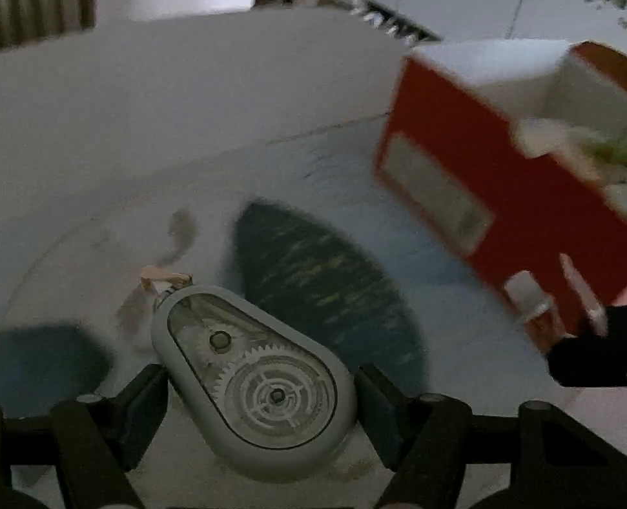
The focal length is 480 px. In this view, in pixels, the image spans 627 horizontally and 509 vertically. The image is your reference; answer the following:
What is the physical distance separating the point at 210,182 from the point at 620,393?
33.6 centimetres

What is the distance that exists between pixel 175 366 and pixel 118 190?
0.216 m

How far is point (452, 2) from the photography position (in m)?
2.050

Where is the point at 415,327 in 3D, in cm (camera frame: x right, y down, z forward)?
(6.3, 4.4, 29.1)

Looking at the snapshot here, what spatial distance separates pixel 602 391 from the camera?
0.918 feet

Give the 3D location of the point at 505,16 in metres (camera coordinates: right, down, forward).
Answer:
(0.885, -1.057, 1.861)

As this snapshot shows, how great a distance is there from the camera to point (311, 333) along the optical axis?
0.899 ft

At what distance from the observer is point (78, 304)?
25.5 cm

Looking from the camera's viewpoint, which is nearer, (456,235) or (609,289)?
(609,289)

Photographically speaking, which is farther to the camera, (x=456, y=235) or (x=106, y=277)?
(x=456, y=235)

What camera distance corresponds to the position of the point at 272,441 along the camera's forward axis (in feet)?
0.432

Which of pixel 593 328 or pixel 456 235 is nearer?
pixel 593 328

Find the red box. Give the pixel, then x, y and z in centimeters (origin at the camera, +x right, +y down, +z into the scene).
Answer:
(511, 178), at (12.4, -4.7, 28.1)

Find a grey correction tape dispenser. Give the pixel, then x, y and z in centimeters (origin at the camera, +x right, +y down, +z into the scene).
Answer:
(259,384), at (-1.6, 4.0, 14.4)

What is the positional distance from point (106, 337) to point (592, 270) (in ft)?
0.917

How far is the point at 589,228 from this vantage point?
24.5cm

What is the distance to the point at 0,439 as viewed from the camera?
0.237ft

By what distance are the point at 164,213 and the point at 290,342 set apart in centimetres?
19.5

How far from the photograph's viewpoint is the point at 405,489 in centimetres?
6.9

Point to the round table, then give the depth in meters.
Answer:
[137, 88], 0.414 meters
